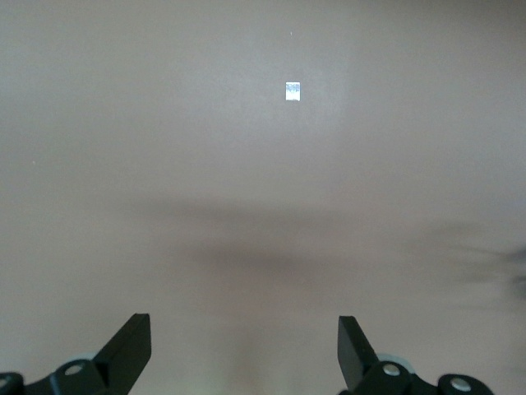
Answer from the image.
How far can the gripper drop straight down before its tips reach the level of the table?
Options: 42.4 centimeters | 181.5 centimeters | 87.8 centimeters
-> 42.4 centimeters
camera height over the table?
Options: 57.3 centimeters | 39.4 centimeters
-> 57.3 centimeters
